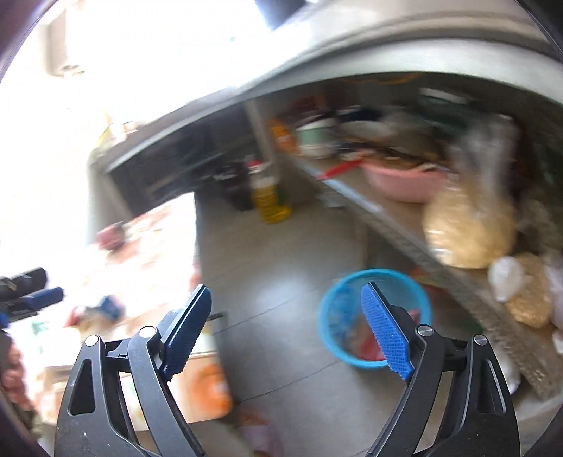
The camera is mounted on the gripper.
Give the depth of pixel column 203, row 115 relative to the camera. 101.8 centimeters
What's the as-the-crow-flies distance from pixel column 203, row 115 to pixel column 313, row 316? 114.8 centimeters
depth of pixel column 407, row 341 6.5 centimeters
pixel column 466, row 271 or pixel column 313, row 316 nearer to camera pixel column 466, row 271
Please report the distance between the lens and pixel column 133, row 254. 41.7 centimeters
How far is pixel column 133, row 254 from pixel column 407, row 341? 54.5 centimeters
